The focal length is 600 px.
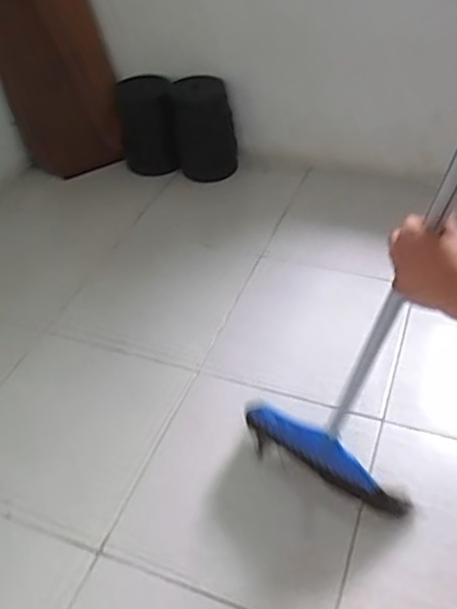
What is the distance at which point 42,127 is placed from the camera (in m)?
1.949

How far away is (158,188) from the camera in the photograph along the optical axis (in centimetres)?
179.5

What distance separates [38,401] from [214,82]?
99.6cm

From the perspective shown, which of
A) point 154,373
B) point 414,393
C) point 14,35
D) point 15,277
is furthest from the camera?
point 14,35

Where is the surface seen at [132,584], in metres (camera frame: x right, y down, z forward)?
(-0.149, 0.438, 1.004)

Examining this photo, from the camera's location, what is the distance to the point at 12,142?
194.0 cm

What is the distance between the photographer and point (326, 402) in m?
1.209

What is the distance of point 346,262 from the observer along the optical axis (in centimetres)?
150.4

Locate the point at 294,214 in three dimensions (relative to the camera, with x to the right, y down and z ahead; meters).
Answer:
(0.185, -0.254, 1.637)

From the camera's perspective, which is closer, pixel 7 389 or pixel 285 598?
pixel 285 598

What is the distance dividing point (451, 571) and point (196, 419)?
518 mm

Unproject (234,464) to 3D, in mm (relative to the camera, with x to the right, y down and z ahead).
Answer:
(14, 290, 1134)

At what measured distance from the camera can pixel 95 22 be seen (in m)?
1.703

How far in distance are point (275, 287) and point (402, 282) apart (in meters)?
0.945

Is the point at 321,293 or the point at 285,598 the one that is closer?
the point at 285,598

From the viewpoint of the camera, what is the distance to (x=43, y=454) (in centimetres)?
119.3

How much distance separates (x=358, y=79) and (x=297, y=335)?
0.796m

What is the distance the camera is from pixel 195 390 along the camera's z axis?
1.248 meters

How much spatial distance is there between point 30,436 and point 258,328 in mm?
516

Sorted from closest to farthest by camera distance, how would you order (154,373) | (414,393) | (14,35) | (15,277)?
(414,393) → (154,373) → (15,277) → (14,35)

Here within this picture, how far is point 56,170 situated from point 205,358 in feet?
3.711

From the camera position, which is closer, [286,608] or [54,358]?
[286,608]

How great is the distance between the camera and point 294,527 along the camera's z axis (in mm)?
1047
